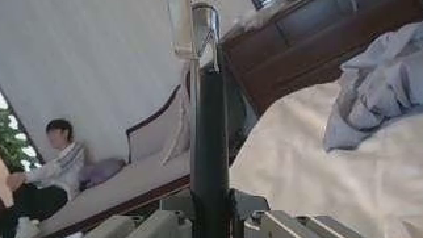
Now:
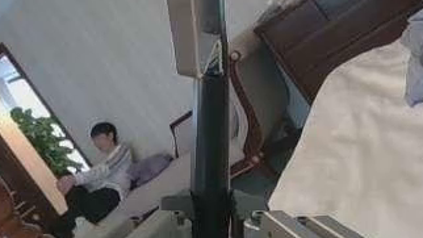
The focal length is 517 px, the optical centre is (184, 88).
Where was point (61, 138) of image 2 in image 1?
[17, 131]
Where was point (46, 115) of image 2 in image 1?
[4, 106]
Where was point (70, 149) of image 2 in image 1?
[25, 142]
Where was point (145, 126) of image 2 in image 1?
[101, 129]
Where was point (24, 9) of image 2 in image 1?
out of view
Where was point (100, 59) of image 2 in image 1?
[64, 58]
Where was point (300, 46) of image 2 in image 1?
[259, 68]
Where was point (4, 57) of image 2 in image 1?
out of view
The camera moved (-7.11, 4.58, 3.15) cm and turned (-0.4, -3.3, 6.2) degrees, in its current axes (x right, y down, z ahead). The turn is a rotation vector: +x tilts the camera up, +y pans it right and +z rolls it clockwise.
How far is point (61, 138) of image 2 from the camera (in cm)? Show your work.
In image 1: (17, 131)
Lens distortion: small
With the camera's turn undone = (17, 131) rotated by (0.4, 3.3, -6.2) degrees = (55, 143)
Shift in x = 55 − 61 = -6 px, too small to triangulate
Depth ≈ 449.6 cm
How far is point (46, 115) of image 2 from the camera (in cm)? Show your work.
In image 1: (4, 106)
Lens distortion: small
With the camera's turn undone = (4, 106) rotated by (0.4, 3.3, -6.2) degrees = (39, 119)
Shift in x = 39 − 46 = -7 px, too small to triangulate
Depth ≈ 448.2 cm
